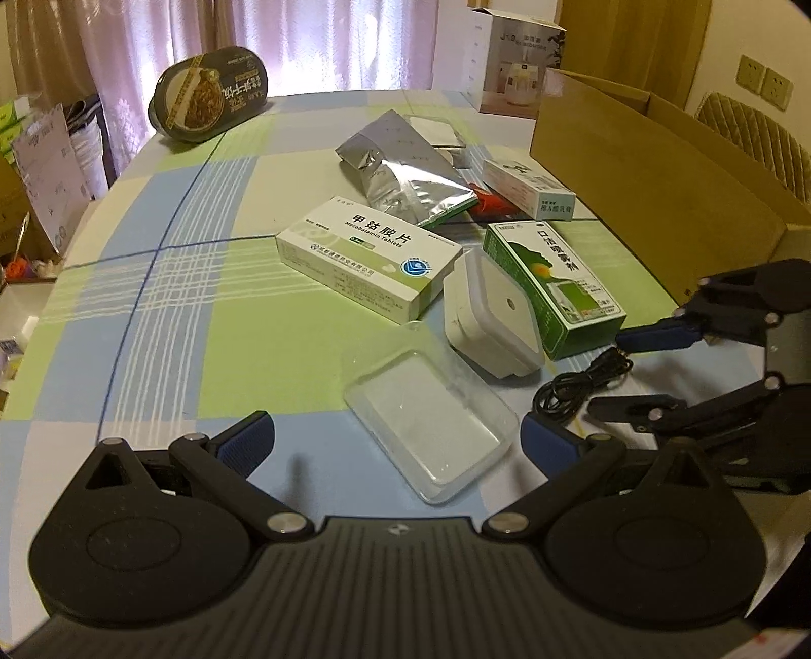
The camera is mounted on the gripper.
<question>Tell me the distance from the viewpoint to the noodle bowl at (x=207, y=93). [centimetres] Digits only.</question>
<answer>41.6</answer>
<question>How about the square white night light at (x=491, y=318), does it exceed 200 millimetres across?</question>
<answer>No.</answer>
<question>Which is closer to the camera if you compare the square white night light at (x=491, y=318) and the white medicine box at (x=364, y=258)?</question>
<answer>square white night light</answer>
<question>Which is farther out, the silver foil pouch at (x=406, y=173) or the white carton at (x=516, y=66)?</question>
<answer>white carton</answer>
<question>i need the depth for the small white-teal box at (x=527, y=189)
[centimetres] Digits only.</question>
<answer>29.4</answer>
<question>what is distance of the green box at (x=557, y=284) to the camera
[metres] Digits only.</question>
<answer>0.238</answer>
